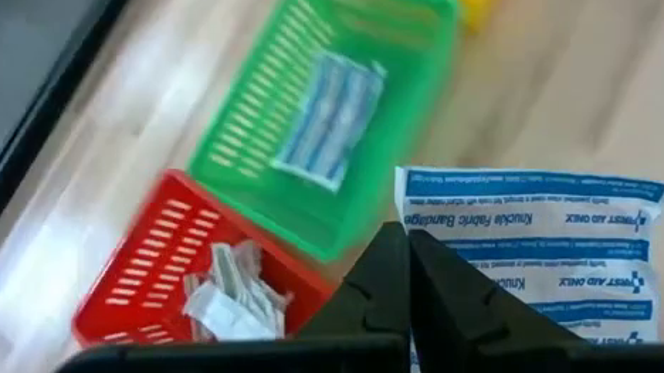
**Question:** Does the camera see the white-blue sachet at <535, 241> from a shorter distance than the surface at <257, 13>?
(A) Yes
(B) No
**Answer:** A

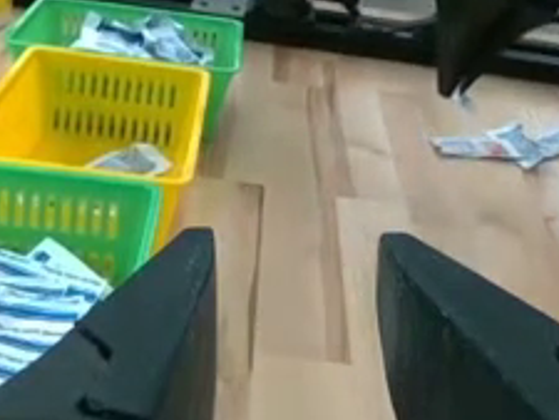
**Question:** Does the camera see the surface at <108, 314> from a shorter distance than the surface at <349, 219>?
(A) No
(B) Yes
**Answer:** B

